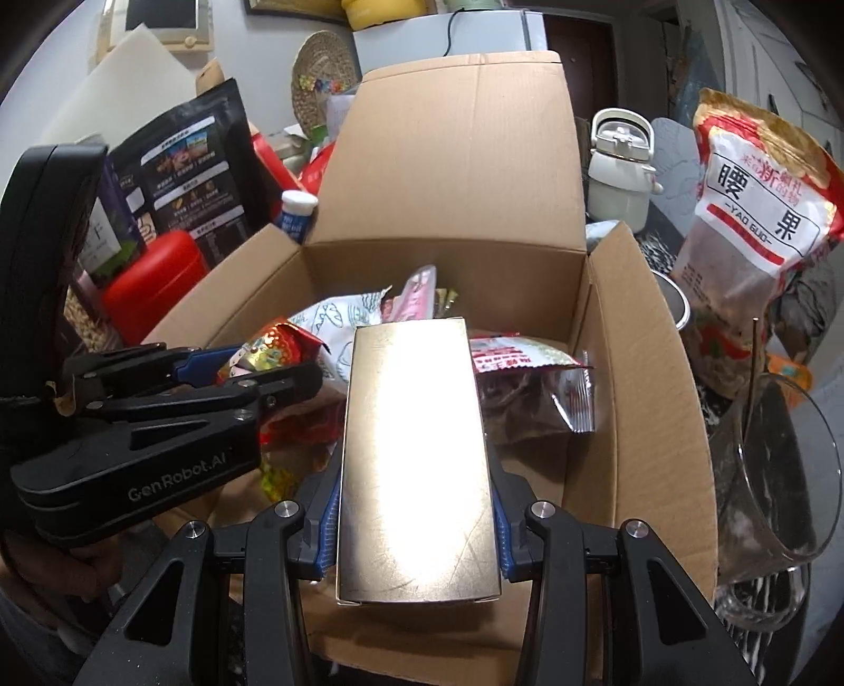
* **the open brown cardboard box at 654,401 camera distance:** 3.5 inches.
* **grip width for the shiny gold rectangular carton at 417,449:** 1.7 inches.
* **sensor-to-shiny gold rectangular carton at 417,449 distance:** 3.8 inches.
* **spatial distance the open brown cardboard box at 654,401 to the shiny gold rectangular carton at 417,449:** 3.3 inches.
